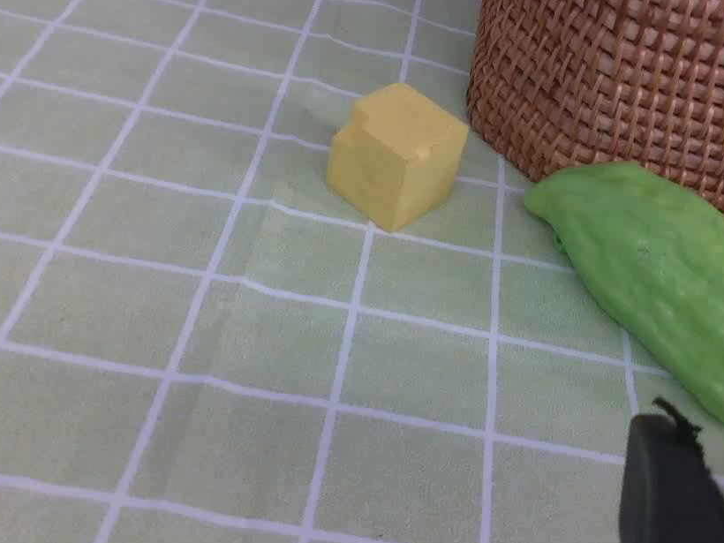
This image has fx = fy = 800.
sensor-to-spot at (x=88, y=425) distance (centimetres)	22.8
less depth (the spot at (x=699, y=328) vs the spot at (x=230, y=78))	spot at (x=699, y=328)
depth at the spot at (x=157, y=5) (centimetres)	37.7
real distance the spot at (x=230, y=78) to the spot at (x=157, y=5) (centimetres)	6.0
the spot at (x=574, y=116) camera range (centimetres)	30.0
